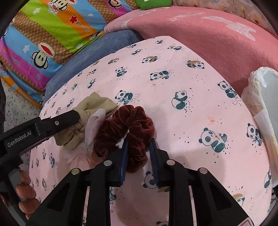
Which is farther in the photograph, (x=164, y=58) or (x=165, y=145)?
(x=164, y=58)

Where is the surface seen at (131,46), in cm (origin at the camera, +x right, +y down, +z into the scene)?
(-2.5, -22.5, 29.1)

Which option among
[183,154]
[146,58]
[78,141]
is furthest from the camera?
[146,58]

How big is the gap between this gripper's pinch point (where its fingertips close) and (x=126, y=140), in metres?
0.03

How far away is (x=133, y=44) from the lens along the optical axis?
0.30 m

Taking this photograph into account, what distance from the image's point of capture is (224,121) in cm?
10.4

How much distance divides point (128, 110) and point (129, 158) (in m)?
0.06

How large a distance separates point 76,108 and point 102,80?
118 millimetres

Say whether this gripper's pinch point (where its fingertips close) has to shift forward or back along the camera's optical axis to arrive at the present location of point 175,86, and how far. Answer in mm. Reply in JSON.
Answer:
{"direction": "forward", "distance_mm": 25}

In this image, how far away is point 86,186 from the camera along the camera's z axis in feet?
0.20

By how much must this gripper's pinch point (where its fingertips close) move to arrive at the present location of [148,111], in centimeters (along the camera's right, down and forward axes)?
(1.1, -4.4, 2.0)

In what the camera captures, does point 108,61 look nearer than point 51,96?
Yes

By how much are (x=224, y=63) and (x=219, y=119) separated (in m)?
0.26

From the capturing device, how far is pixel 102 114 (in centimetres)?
12.8

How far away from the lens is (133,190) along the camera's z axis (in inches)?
4.08

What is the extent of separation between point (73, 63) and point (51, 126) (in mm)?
649

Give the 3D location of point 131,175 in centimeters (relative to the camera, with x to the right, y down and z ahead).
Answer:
(-0.9, 6.9, 11.3)

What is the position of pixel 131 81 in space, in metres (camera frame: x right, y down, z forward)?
(-0.014, -0.066, 0.194)

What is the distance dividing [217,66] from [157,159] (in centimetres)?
35.3

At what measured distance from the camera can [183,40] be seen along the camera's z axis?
29.1cm

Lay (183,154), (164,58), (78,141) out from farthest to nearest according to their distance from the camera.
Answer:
(164,58) > (78,141) > (183,154)

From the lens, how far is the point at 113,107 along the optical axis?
168 mm

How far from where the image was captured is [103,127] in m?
0.13

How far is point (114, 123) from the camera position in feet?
0.43

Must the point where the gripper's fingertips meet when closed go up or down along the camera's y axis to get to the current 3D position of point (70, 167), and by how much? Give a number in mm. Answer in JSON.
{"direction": "down", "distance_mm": 53}

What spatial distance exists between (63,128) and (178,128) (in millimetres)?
139

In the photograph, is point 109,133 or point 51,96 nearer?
point 109,133
